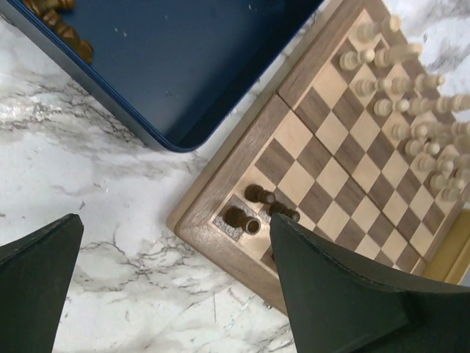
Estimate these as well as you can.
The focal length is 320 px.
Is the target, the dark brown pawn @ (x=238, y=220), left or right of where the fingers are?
That's right.

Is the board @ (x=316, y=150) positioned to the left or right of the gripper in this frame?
The board @ (x=316, y=150)? right.

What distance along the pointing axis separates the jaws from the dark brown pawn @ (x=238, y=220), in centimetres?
Still 5.7cm.

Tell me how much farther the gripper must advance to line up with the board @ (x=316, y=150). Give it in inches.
Still 4.9in.

